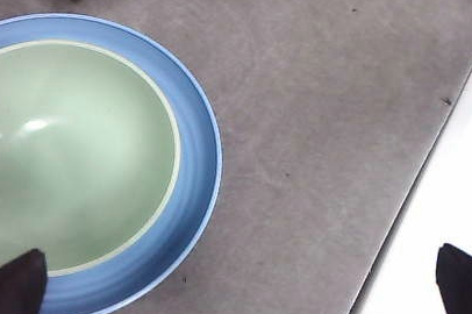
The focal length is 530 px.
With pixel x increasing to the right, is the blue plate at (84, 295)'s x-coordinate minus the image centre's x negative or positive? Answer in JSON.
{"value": "negative"}

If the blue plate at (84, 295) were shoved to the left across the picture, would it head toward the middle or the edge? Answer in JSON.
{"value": "the edge"}

